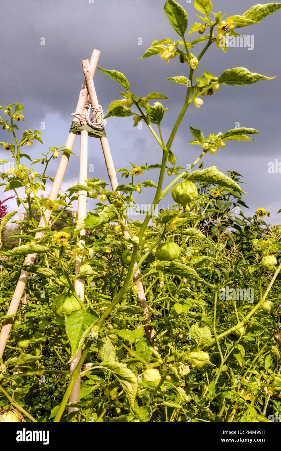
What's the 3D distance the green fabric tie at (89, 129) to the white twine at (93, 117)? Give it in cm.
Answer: roughly 4.7 cm
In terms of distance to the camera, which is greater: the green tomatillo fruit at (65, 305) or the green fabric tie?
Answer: the green fabric tie
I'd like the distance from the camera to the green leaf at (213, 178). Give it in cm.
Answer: roughly 58.5 cm
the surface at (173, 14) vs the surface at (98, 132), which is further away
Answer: the surface at (98, 132)
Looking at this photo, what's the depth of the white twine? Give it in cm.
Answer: roughly 117.3 cm
